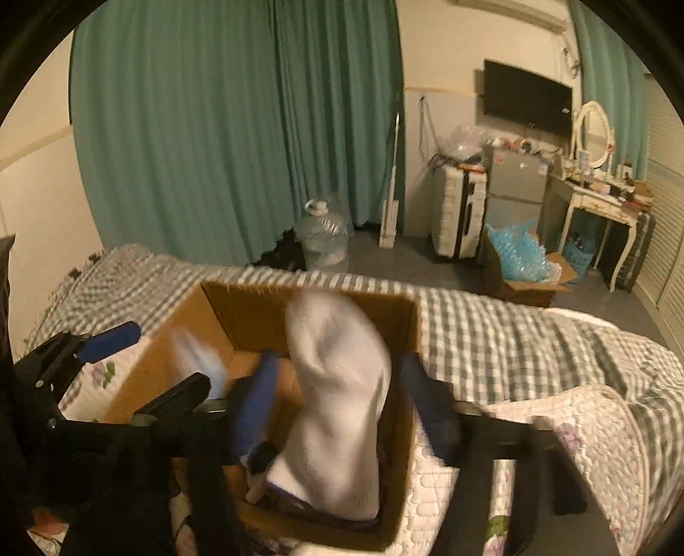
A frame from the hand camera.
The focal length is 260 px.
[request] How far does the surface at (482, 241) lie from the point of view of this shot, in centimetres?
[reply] 146.4 centimetres.
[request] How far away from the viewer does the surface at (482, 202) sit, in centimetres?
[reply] 133.5 centimetres.
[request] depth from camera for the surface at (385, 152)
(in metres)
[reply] 1.752 metres.
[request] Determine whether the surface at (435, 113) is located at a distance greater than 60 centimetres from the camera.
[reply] Yes.
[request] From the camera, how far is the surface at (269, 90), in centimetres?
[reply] 144.4 centimetres.
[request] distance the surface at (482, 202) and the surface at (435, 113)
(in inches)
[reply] 28.1 inches.
